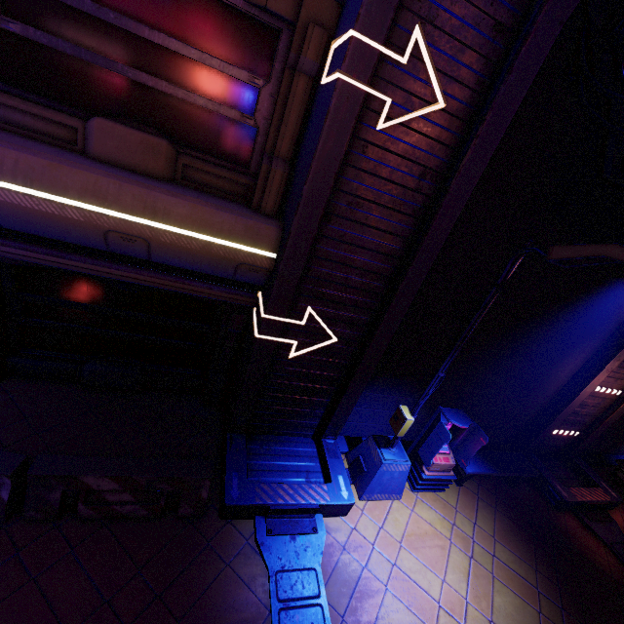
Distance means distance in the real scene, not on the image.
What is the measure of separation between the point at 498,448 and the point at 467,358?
4412 millimetres

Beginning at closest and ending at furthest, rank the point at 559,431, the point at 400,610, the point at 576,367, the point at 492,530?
the point at 400,610 < the point at 492,530 < the point at 576,367 < the point at 559,431

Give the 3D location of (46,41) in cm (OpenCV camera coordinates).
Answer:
(-357, -363, 419)

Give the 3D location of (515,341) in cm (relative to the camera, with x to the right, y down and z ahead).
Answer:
(479, 70, 735)

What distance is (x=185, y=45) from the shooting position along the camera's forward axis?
448 centimetres

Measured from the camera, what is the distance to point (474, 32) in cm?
396

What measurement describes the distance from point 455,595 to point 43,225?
355 inches

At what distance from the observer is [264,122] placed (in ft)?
16.7

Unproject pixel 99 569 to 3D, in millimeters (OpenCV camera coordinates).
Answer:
(-2955, 3594, 4348)

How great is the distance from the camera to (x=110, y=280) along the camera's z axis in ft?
19.4

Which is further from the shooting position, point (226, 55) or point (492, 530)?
point (492, 530)

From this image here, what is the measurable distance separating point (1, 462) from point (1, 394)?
8.03 ft

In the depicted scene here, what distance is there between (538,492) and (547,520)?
856mm

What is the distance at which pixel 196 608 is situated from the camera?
434cm

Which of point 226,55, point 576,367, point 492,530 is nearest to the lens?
point 226,55

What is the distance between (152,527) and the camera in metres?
4.97

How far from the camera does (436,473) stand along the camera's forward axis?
7102mm

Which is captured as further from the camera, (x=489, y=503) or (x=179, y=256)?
(x=489, y=503)

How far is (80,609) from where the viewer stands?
3973 millimetres

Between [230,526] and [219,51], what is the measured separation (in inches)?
299

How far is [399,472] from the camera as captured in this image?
6605 mm

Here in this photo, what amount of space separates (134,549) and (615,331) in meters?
11.2

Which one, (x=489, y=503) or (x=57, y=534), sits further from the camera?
(x=489, y=503)
